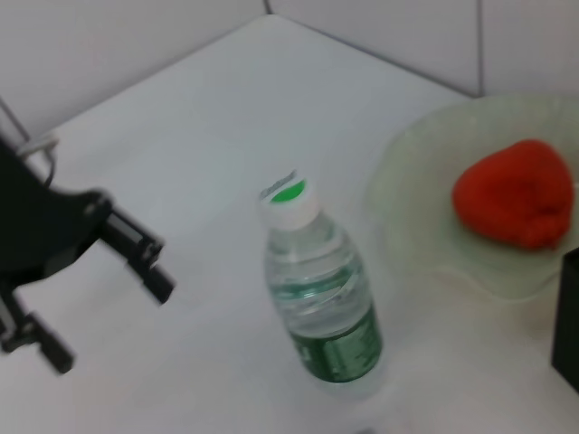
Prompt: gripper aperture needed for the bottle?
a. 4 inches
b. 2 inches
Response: b

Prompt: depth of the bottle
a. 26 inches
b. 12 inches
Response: b

